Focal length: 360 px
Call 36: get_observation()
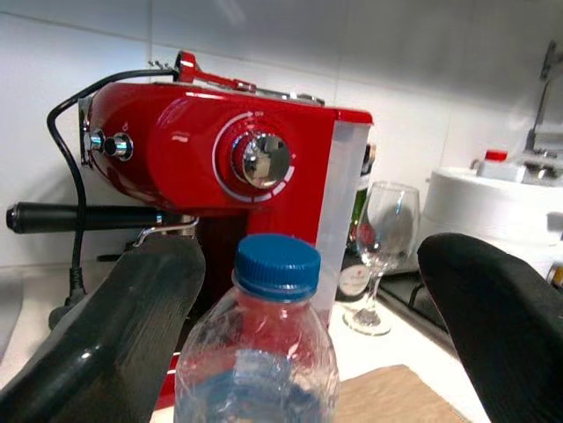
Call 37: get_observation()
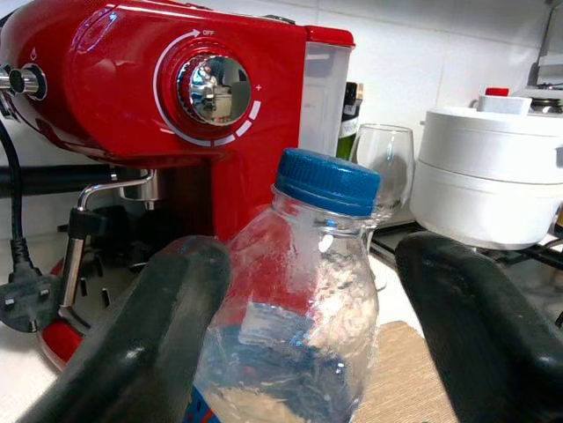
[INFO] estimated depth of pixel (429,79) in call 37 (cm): 59.7
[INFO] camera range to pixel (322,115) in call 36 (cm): 29.9
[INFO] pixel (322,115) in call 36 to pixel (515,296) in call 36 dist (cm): 25.1
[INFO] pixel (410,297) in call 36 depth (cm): 54.4
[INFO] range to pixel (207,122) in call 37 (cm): 22.5
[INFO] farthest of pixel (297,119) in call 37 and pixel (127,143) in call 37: pixel (297,119) in call 37
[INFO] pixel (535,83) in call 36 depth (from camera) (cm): 77.3
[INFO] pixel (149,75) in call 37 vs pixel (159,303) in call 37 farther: pixel (149,75) in call 37
